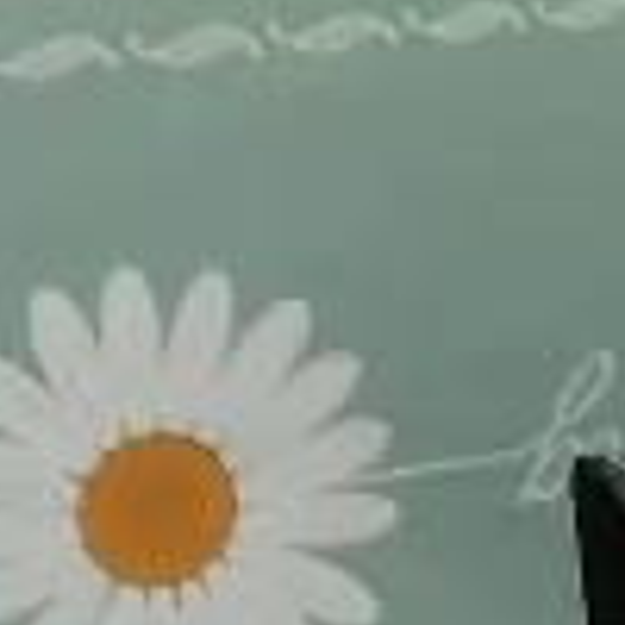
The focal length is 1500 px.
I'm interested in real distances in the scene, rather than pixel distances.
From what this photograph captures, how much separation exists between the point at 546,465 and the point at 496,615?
1.60 inches

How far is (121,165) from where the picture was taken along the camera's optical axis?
0.358 m

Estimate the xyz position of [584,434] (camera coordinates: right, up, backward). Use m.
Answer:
(0.071, -0.032, -0.394)

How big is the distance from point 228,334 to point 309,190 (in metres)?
0.041

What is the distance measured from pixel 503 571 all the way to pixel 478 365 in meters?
0.054

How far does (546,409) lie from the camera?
0.391 m

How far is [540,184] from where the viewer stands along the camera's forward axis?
1.271ft

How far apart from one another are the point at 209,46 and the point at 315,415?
9.4cm

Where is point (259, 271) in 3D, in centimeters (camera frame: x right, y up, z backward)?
(-1.3, 1.0, -36.8)

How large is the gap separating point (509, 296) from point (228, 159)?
8.1cm

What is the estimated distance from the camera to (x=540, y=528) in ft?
1.284

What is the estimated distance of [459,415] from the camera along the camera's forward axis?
15.12 inches

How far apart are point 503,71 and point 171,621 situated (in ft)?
0.527

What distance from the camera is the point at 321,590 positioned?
0.375m

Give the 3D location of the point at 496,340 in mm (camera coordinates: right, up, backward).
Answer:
(47, -7, -386)

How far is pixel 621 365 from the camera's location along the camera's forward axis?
39.6 cm

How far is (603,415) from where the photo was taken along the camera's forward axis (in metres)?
0.395

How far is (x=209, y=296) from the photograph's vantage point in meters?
0.365
